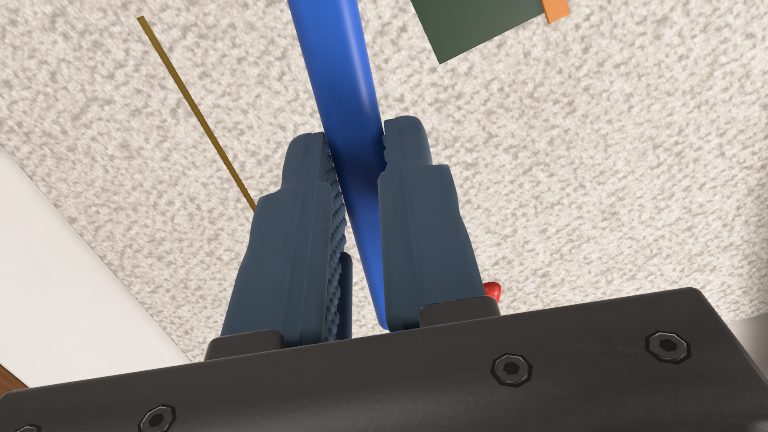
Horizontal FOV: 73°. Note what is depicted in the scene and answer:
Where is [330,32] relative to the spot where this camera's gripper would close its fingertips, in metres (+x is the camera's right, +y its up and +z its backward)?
(-0.006, 0.028, 0.032)

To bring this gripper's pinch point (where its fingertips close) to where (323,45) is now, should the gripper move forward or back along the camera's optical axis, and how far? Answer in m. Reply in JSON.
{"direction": "back", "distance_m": 0.030}

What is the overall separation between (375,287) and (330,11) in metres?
0.091

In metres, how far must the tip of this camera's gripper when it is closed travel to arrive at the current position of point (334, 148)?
0.014

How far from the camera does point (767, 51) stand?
29.1cm

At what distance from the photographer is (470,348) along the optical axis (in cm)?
6.4

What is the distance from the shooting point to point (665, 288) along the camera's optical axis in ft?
1.301

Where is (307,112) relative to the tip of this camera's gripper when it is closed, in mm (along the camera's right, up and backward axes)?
(-38, 46, -148)

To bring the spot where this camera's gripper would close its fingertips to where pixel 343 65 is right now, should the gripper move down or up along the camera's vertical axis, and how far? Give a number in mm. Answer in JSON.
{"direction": "up", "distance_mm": 22}

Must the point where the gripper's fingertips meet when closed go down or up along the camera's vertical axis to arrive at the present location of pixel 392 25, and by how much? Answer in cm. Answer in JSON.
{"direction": "up", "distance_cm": 8.6}

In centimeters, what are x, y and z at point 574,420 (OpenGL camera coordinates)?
(2.0, -2.1, -5.4)

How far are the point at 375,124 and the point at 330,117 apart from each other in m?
0.012

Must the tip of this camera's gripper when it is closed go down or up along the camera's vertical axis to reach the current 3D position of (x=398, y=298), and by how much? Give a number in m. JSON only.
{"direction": "down", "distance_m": 0.028}

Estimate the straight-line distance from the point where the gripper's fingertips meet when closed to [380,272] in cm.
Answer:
3.7

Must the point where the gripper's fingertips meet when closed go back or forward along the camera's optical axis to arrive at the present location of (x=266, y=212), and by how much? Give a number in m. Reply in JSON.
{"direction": "back", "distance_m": 0.038}

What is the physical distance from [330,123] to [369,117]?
0.034 feet

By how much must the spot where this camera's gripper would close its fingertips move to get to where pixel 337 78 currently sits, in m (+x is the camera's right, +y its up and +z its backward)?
(-0.005, 0.019, 0.025)

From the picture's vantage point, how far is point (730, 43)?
0.943 feet

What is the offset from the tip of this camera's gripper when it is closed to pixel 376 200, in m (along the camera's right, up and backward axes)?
(0.004, -0.010, 0.002)

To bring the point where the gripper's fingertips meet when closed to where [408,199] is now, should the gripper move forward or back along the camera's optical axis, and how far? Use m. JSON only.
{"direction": "back", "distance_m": 0.044}
